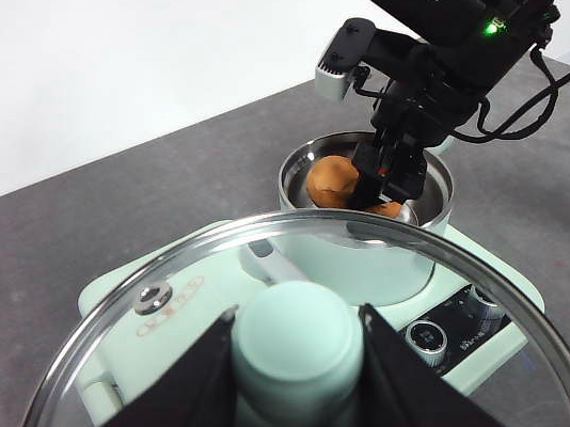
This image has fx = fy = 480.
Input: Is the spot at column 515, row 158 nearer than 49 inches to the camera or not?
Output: yes
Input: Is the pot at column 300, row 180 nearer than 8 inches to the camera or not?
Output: no
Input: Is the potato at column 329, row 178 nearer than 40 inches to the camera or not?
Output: yes
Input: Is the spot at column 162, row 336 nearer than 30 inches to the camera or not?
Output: yes
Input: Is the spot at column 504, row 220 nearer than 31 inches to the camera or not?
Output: yes
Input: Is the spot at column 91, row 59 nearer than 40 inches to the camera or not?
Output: yes
